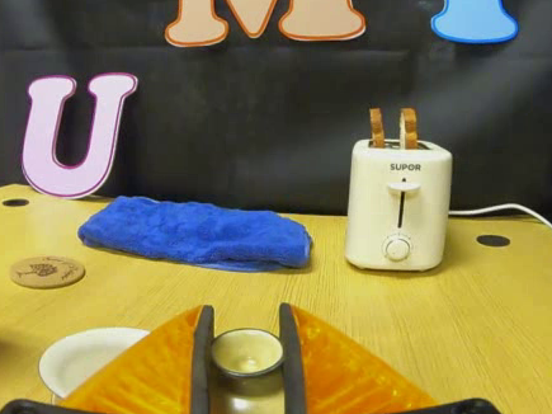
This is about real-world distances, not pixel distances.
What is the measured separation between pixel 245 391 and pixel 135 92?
0.856 meters

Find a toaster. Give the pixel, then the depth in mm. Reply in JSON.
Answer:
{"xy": [399, 221], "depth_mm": 481}

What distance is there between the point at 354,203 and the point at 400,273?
12.2cm

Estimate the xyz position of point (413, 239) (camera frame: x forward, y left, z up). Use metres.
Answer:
(0.482, -0.168, -0.050)

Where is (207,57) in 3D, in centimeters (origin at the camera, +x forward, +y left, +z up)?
(76.6, 13.9, 34.2)

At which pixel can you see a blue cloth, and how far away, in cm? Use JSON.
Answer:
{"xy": [194, 234], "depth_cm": 58.5}

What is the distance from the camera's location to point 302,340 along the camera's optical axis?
0.384ft

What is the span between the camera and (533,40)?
566 millimetres

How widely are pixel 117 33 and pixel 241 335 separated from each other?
0.888 metres

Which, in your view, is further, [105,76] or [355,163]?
[105,76]

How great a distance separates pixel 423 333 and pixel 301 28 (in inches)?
24.87

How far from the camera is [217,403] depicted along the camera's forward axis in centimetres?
10.1

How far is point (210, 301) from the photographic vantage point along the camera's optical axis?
437mm

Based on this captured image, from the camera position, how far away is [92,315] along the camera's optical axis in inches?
14.78

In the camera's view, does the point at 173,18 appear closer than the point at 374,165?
No

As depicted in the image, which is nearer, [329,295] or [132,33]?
[329,295]

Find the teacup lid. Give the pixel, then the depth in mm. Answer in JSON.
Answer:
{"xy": [245, 393], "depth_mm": 107}

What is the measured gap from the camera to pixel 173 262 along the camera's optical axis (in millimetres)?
548

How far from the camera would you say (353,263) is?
0.532 metres

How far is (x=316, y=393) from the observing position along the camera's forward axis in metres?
0.087
